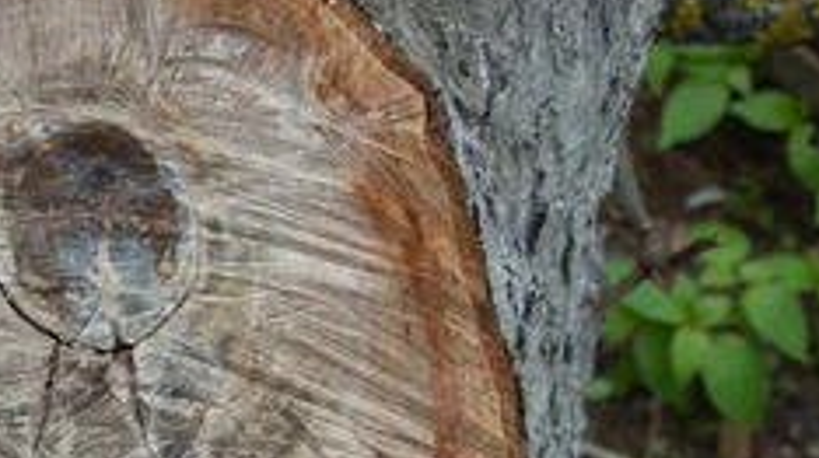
Query: The green plant at (736, 323) from the dark knot in wood at (92, 235), distance? Round it. Tell me briefly.
Result: Estimated: 0.47m.
Query: I want to know how far the dark knot in wood at (92, 235) is from the camera. Round it. Tell me briefly.
Result: Around 0.56m.
